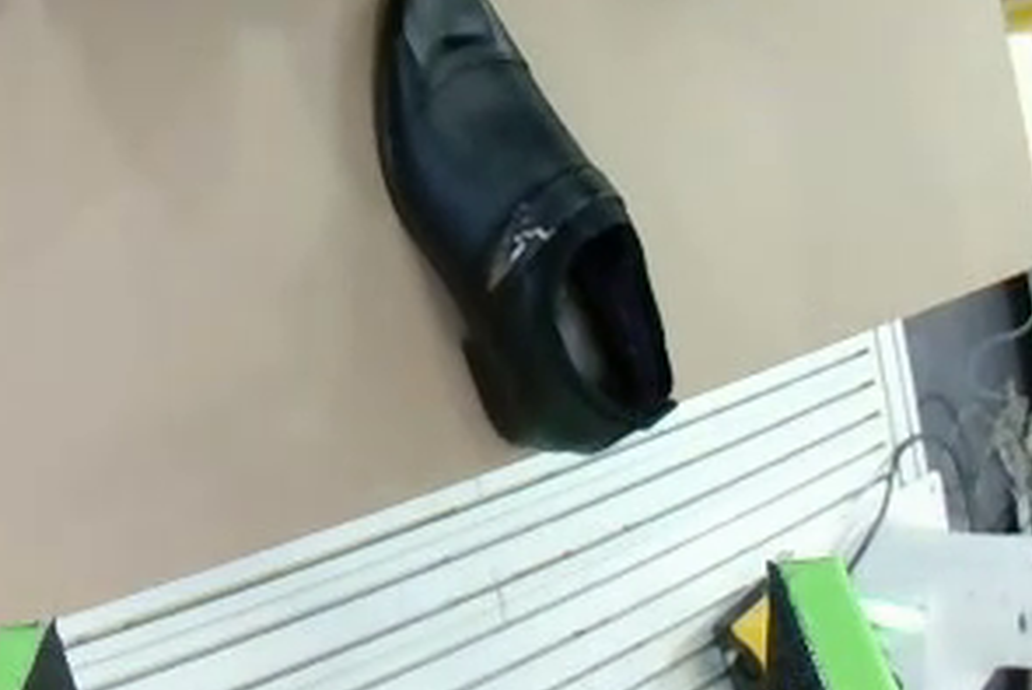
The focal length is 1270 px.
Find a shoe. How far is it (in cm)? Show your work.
Pixel: (505, 204)
Opposite edges: (416, 246), (592, 167)
Size in pixels = √((592 − 416)² + (246 − 167)²) = 193 px
Actual size ≈ 10.1 cm
Distance = focal length × actual size ÷ size in pixels = 1270 × 10.1 ÷ 193 = 66.5 cm
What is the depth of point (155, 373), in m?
0.59
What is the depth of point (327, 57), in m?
0.66
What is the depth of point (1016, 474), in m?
2.69
